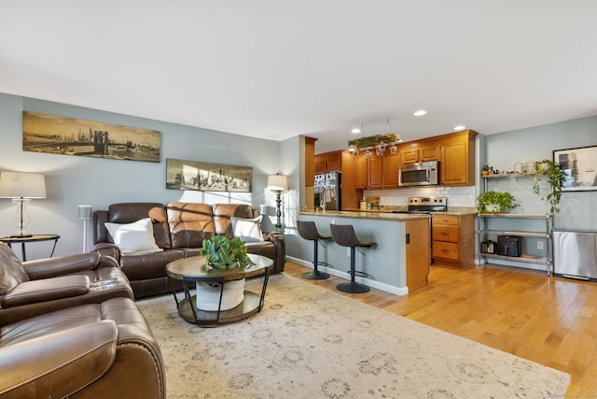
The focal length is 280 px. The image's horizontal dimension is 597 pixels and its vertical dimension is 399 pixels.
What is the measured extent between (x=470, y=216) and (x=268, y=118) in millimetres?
3862

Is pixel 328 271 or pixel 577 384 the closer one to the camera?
pixel 577 384

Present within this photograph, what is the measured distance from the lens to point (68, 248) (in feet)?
11.6

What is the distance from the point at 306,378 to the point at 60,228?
362cm

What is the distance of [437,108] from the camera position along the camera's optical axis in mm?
3656

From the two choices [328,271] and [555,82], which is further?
[328,271]

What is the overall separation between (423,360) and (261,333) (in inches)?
48.8

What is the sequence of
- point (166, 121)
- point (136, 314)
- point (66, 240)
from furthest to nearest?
point (166, 121)
point (66, 240)
point (136, 314)

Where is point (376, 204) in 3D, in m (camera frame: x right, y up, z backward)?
(1.84, -0.11, -6.53)

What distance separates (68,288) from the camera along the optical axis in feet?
5.51

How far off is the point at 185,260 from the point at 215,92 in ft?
6.17

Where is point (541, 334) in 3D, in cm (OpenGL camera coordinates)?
(203, -113, -230)

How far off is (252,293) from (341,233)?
1266 millimetres

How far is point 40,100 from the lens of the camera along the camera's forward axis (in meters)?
3.39

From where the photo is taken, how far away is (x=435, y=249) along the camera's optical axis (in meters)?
4.91

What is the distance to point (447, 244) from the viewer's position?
4723 mm

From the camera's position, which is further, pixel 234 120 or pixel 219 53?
pixel 234 120

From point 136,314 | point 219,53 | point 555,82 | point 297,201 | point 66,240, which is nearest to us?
point 136,314

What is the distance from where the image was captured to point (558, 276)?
4105 mm

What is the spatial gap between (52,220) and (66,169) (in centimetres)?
66

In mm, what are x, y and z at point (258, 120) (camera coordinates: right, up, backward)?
(-598, 1195, -4156)

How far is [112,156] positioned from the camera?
3.85 metres

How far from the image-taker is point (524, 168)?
15.1 ft
